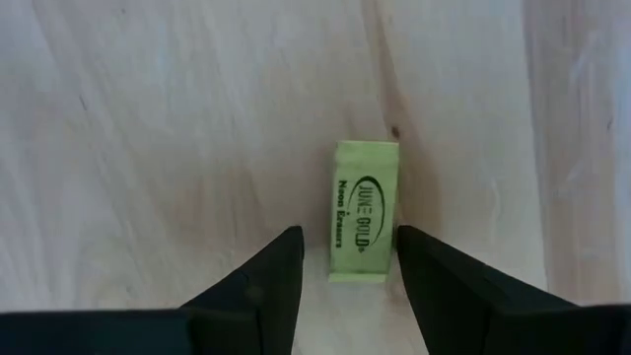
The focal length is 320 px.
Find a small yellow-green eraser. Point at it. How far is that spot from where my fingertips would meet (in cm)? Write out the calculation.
Where the fingertips would meet: pixel (347, 236), depth ≈ 11.0 cm
Small yellow-green eraser: pixel (364, 213), depth ≈ 9.8 cm
Ahead = object depth - fingertip depth = 9.8 - 11.0 = -1.2 cm
Right of the fingertips ≈ 0.4 cm
Down from the fingertips ≈ -0.9 cm
Total distance = sqrt(ahead^2 + right^2 + down^2) = sqrt((-1.2)^2 + 0.4^2 + (-0.9)^2) = 1.6 cm
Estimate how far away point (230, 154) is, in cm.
9.4
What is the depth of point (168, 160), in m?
0.094
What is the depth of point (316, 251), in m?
0.100
